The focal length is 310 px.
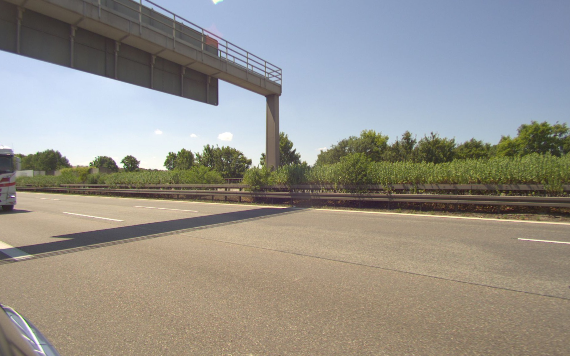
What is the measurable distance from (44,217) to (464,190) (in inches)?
695

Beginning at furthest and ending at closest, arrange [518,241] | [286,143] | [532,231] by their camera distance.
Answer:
[286,143] > [532,231] > [518,241]

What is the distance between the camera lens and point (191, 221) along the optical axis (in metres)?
11.4

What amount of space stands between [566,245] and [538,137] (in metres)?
27.4

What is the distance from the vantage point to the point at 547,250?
6.17 metres

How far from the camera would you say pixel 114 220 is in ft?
38.8

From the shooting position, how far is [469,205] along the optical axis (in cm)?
1276

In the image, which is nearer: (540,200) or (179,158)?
(540,200)

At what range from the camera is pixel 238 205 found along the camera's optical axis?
18.5 m

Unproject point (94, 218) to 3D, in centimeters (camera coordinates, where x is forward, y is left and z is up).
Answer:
(1271, 787, -163)

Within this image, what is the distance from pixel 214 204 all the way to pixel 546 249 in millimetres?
16722

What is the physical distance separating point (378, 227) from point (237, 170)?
138ft

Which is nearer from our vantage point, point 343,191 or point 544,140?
point 343,191

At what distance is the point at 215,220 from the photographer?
449 inches

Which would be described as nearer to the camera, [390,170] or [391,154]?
[390,170]

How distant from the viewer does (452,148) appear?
3225 centimetres

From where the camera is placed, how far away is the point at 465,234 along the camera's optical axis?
805cm

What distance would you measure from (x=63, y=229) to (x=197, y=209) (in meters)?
7.29

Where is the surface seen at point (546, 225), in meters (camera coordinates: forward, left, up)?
(9.04, -7.42, -1.32)

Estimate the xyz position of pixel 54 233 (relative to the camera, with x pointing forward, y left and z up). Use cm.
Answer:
(910, 686, -160)

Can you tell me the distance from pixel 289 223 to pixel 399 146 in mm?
28498

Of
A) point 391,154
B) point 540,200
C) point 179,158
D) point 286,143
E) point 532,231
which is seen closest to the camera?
point 532,231

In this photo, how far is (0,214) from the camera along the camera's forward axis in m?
15.2
